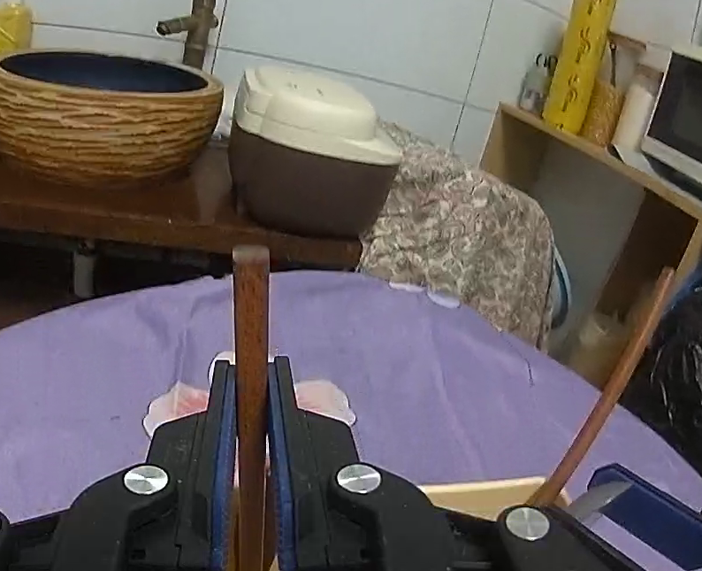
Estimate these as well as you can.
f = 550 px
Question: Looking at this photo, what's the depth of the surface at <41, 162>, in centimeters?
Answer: 61.3

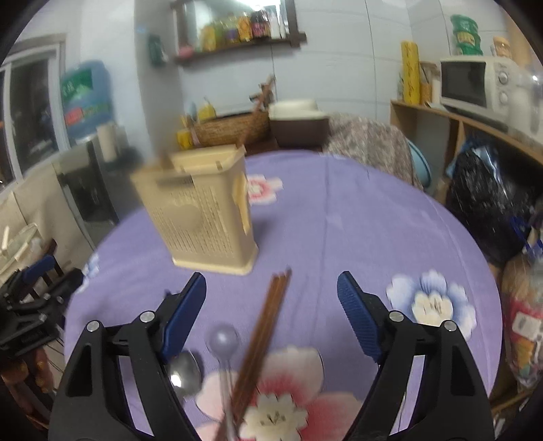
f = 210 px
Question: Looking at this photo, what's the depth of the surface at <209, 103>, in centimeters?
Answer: 105.6

